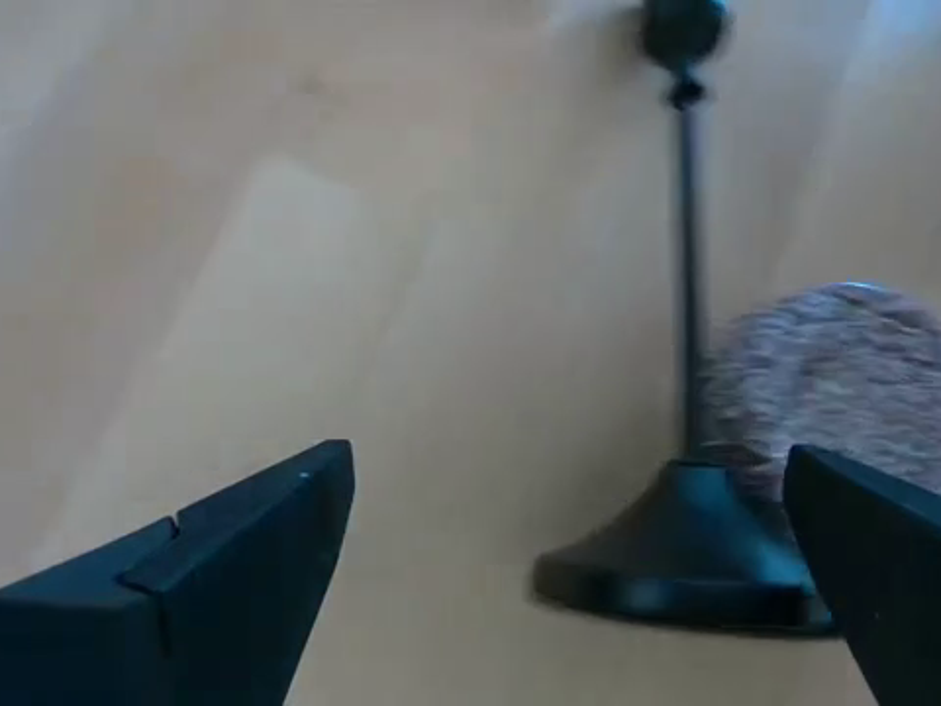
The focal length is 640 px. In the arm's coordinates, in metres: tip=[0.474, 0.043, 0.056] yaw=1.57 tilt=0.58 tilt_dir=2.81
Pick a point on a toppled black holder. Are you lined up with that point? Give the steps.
Toppled black holder: at (683, 530)
Going straight down, the gripper lands at: (504, 476)
Error right in the image ≈ 0.027 m
Error up in the image ≈ -0.012 m
Image right, in the arm's axes = (cos(yaw), sin(yaw)) = (cos(1.57), sin(1.57)) = (0.001, 1.000)
Image up, in the arm's axes = (-sin(yaw), cos(yaw)) = (-1.000, 0.001)
Move = error right * image right + error up * image up = 0.027 * (0.001, 1.000) + (-0.012) * (-1.000, 0.001) = (0.012, 0.027) m
Target = tip + move = (0.474, 0.043) + (0.012, 0.027) = (0.486, 0.070) m
Length of the move = sqrt(0.012^2 + 0.027^2) = 0.030 m
Lined up (within 0.02 m)? 0.030 >= 0.02, so no
